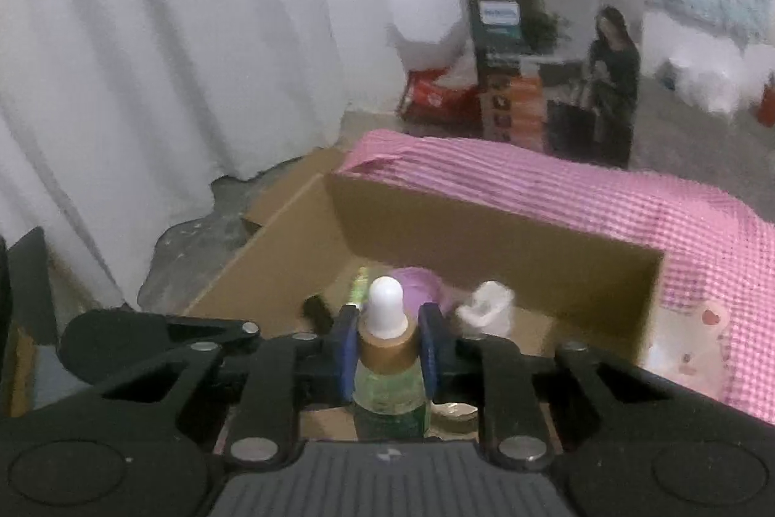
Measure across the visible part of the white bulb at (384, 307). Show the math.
Physical size ≈ 1.1 cm
Edge pixels: (364, 311), (403, 305)
Size in pixels = √((403 - 364)² + (311 - 305)²) = 39 px
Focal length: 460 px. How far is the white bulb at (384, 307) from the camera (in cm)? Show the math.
Distance = focal length × physical size / size in pixels = 460 × 1.1 / 39 = 13.0 cm
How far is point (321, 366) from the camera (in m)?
0.091
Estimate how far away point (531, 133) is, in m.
1.204
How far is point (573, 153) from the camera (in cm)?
117.2
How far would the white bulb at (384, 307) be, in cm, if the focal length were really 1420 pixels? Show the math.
Distance = focal length × physical size / size in pixels = 1420 × 1.1 / 39 = 40.1 cm
